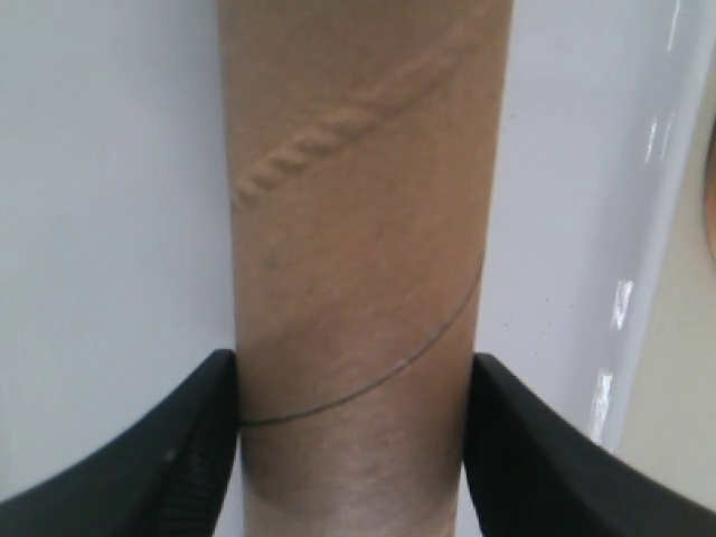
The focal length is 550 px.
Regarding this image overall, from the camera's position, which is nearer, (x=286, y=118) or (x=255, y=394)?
(x=286, y=118)

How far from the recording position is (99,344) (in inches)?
5.38

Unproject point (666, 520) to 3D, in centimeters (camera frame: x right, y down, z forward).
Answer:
(3.5, 3.1, 6.3)

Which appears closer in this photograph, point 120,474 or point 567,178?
point 120,474

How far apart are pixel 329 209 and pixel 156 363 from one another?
8.2 cm

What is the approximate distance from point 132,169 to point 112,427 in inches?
2.68

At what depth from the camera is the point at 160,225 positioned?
13.2cm

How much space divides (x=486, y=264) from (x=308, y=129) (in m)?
0.09

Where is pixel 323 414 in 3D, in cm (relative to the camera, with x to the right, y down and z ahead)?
(-0.6, 3.0, 9.7)

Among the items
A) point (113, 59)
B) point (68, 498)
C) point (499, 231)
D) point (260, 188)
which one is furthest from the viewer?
point (499, 231)

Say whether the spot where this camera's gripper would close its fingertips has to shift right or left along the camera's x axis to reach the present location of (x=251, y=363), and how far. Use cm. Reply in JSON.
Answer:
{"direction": "left", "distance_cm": 1.9}

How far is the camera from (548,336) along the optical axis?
0.571ft

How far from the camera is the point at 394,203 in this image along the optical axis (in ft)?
0.28

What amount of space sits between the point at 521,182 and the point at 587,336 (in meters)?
0.06

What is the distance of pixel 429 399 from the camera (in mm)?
100

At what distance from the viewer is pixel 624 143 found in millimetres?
159

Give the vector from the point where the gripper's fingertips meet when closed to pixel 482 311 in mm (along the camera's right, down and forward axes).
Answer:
(38, -12, 44)

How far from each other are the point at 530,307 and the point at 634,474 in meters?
0.09

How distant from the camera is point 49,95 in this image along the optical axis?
118mm

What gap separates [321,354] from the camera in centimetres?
9.3

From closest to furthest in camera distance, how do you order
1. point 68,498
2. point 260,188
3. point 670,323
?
point 68,498
point 260,188
point 670,323

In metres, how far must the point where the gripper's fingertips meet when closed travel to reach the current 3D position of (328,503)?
0.02

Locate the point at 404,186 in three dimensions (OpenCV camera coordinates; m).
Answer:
(0.007, -0.009, 0.085)

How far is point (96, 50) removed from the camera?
0.12 metres

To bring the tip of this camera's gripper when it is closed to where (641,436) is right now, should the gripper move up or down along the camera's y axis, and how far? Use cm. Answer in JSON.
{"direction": "down", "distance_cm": 3.7}

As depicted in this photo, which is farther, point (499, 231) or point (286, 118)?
point (499, 231)

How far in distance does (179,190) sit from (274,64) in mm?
60
